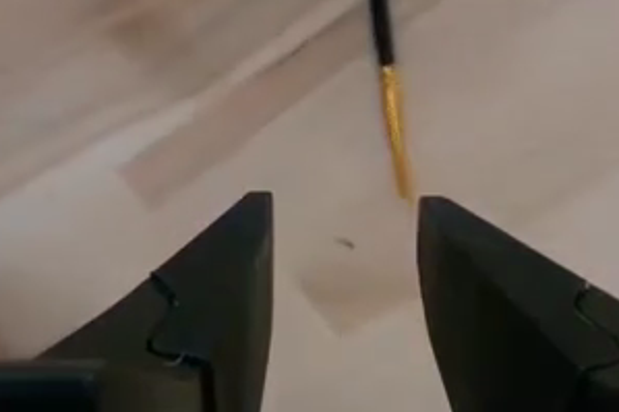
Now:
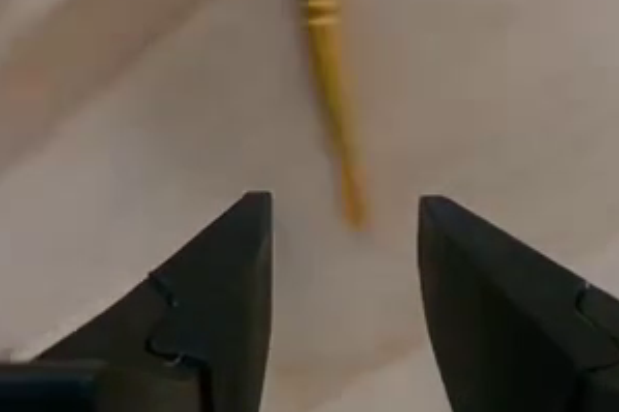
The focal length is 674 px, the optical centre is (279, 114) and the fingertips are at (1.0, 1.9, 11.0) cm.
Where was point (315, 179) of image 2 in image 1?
[380, 172]
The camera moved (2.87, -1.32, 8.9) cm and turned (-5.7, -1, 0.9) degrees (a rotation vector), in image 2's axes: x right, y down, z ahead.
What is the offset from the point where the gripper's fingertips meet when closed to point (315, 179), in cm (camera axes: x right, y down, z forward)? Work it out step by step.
Match in image 1: (380, 172)
Lens distortion: small
Without the rotation = (380, 172) rotated by (5.7, 1, -0.9) degrees = (392, 103)
Disparity in x = 392 − 315 = 77 px
Pixels from centre = 392 − 279 = 113 px
Depth = (focal length × move right − pixels from centre × move ahead) ÷ disparity = (674 × 2.87 − 113 × 8.9) ÷ 77 = (1934.38 − 1005.7) ÷ 77 = 928.68 ÷ 77 = 12.1 cm
Right of the camera = (x − centre x) × depth ÷ focal length = (315 − 279) × 12.1 ÷ 674 = 0.6 cm
Down from the camera = (y − centre y) × depth ÷ focal length = (179 − 114) × 12.1 ÷ 674 = 1.2 cm
Offset = (right, down, depth) − fingertips = (0.6, 1.2, 12.1) − (1.0, 1.9, 11.0) = (-0.4, -0.7, 1.1) cm
Between the fingers? maybe
